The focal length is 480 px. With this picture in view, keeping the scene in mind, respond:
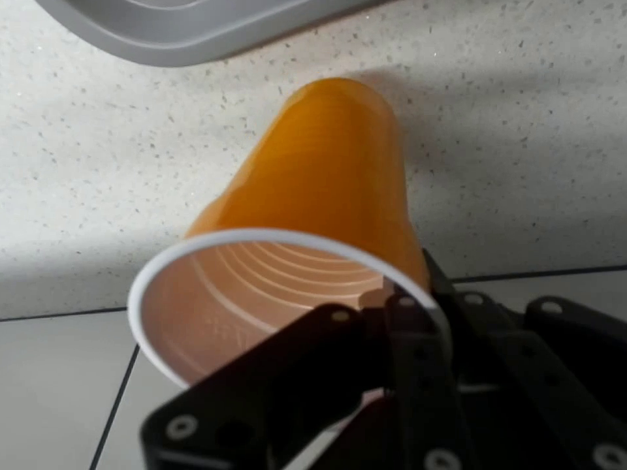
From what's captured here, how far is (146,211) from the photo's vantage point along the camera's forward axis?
313mm

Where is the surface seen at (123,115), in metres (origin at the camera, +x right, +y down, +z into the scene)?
(-0.103, -0.065, 0.261)

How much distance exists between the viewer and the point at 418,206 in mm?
290

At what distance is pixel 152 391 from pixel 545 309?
297 mm

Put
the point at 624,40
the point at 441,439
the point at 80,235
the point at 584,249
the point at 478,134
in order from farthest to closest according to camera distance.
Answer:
the point at 80,235 → the point at 584,249 → the point at 478,134 → the point at 624,40 → the point at 441,439

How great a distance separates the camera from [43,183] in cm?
30.3

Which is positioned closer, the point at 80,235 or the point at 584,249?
the point at 584,249

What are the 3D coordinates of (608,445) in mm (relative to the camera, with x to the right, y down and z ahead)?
(44, 31, 71)

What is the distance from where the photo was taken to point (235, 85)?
0.242m

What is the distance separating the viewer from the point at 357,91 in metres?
0.221

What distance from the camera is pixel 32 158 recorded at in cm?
28.9

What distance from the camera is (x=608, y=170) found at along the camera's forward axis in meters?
0.259

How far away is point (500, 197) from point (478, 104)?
2.62 inches

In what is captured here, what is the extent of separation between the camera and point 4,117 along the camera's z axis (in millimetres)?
268

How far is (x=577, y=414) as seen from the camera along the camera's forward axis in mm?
77

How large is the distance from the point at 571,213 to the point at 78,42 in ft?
0.936

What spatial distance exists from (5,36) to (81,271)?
0.607 feet

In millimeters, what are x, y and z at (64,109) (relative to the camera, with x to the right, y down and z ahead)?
(-135, -68, 261)

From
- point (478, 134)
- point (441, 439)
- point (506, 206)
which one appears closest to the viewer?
point (441, 439)

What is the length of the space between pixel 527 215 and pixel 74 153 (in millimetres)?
273

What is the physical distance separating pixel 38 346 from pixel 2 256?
0.277 feet

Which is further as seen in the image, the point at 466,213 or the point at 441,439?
the point at 466,213

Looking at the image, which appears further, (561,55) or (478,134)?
(478,134)
